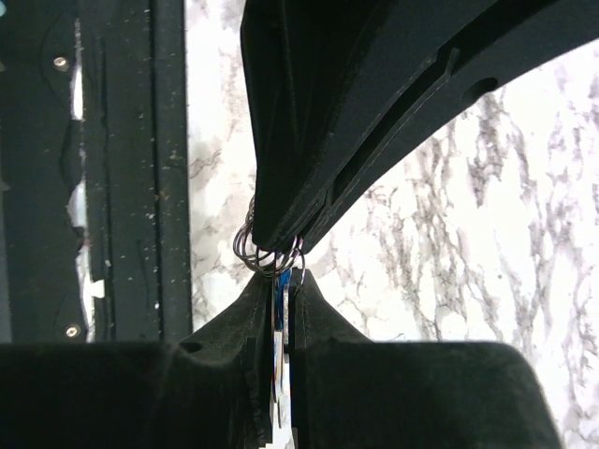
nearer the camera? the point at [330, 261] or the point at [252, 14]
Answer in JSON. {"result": "point at [252, 14]"}
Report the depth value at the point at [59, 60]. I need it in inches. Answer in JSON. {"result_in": 12.7}
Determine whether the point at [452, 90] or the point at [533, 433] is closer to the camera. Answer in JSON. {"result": "point at [533, 433]"}
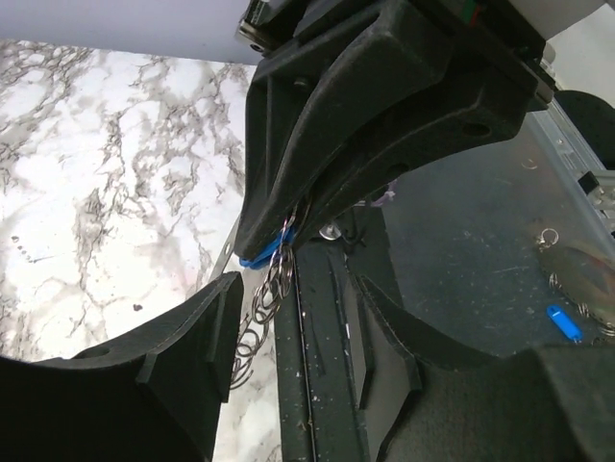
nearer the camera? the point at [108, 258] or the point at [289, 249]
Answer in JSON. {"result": "point at [289, 249]"}
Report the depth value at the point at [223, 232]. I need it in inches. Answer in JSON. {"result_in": 17.9}
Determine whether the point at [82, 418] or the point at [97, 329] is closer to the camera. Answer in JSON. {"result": "point at [82, 418]"}
